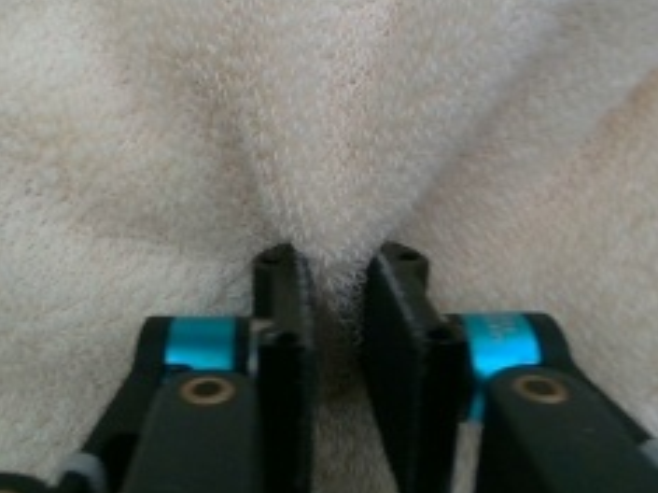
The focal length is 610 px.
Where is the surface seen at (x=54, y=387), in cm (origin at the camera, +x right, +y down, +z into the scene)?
(-5.0, 2.6, 10.6)

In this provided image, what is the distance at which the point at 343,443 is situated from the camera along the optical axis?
0.108 meters

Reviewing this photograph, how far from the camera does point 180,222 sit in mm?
117

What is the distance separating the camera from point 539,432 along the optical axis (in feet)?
0.209

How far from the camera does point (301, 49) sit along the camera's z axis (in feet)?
0.372

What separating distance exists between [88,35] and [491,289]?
3.93 inches

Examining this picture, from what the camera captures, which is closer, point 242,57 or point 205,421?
point 205,421

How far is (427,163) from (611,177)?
2.02 inches

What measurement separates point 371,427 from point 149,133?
7.0 centimetres

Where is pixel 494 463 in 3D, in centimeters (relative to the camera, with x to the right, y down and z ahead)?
(1.9, 2.5, 7.0)

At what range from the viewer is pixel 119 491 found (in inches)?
2.67

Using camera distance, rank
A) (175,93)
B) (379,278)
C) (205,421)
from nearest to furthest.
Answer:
(205,421), (379,278), (175,93)

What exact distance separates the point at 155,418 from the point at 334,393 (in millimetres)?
54

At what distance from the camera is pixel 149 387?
7.6 cm

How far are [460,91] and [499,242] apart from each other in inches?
1.37

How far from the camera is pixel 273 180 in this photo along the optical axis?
110 mm

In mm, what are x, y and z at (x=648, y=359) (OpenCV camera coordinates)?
(61, 22, 122)

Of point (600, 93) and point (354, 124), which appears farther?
point (600, 93)

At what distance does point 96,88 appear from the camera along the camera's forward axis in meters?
0.122

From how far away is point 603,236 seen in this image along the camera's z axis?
134 millimetres

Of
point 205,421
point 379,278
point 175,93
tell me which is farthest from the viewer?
point 175,93

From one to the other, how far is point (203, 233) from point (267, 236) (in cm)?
1.3
